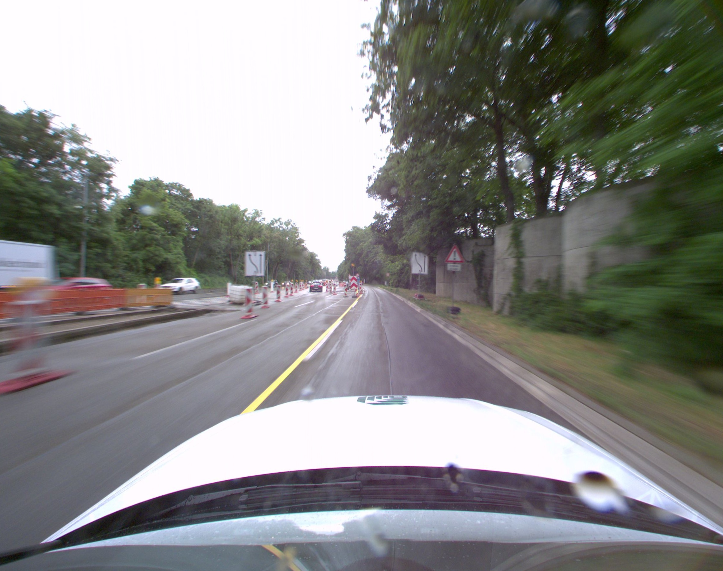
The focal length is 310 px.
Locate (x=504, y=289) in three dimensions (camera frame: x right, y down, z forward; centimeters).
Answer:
(613, 18, 1280)

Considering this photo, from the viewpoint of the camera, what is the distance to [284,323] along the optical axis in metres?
11.7

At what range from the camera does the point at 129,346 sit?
7686 millimetres

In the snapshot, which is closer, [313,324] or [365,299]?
[313,324]

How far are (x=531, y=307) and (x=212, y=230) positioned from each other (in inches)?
1938

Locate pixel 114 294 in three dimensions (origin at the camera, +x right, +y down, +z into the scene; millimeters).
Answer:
(-11850, 431, 15594)

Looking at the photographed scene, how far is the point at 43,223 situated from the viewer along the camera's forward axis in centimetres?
2358

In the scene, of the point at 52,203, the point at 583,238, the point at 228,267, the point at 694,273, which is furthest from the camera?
the point at 228,267

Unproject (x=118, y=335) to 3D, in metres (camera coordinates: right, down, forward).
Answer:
(-7.27, 1.49, 9.75)

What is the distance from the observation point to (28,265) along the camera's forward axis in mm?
19053

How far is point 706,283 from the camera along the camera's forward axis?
3.87 meters

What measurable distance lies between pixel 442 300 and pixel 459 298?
82.3 inches

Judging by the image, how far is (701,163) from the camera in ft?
12.8

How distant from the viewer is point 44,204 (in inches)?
939

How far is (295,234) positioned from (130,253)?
159 ft

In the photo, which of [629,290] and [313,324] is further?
[313,324]

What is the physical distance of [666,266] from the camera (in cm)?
435

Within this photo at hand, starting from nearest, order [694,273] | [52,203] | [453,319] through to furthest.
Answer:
[694,273]
[453,319]
[52,203]

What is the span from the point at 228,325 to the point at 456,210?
1503 cm

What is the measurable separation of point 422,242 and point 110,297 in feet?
59.5

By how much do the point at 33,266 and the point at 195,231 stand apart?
28146mm

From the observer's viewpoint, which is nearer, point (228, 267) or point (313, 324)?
point (313, 324)

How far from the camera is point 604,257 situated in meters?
7.74
